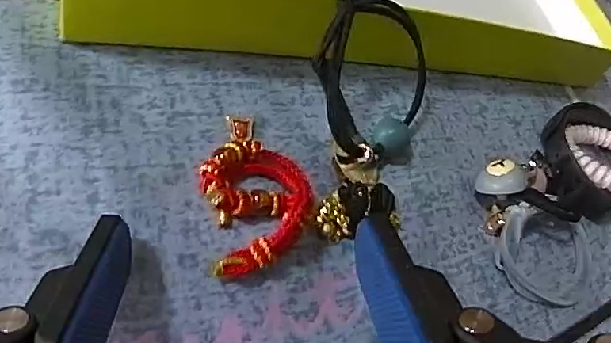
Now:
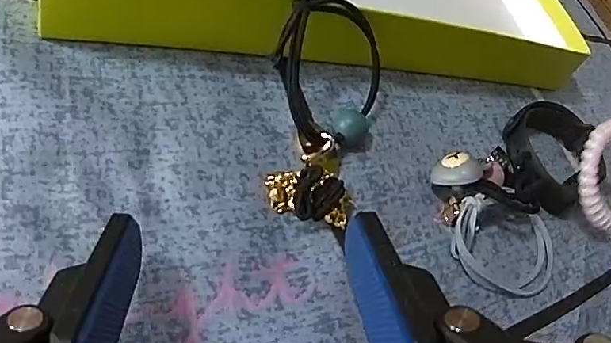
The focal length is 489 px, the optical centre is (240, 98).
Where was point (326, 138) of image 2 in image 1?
[363, 147]
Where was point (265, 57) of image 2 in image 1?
[303, 59]
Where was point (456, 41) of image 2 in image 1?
[498, 41]
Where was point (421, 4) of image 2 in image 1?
out of view
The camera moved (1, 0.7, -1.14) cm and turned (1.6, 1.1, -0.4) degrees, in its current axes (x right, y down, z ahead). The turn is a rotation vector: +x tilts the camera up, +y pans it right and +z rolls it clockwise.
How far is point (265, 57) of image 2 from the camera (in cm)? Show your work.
Match in image 1: (303, 59)
Lens distortion: small
Corrected for the turn = (303, 59) rotated by (-1.6, -1.1, 0.4) degrees = (294, 73)
Disparity in x = 294 - 265 = 29 px
Pixels from centre = 294 - 240 = 54 px
Depth = (focal length * move right - pixels from centre * move ahead) / disparity = (489 * 1 - 54 * (-1.14)) / 29 = (489 - (-61.56)) / 29 = 550.56 / 29 = 19.0 cm
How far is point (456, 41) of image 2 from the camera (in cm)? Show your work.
Match in image 1: (498, 41)
Lens distortion: too large to triangulate
Depth ~ 19.7 cm
